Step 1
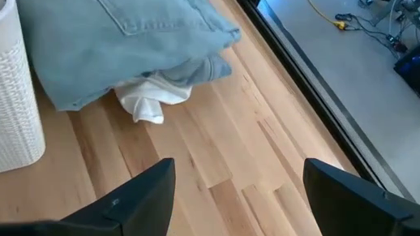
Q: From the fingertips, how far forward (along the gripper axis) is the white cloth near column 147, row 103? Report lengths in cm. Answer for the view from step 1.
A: 23 cm
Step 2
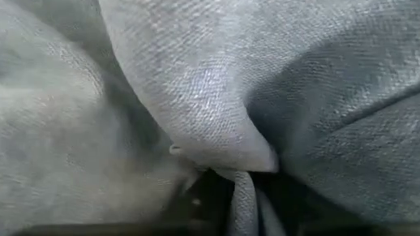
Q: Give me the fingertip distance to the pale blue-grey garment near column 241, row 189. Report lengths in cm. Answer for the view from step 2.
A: 3 cm
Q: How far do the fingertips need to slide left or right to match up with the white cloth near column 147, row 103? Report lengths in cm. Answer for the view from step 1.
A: left by 10 cm
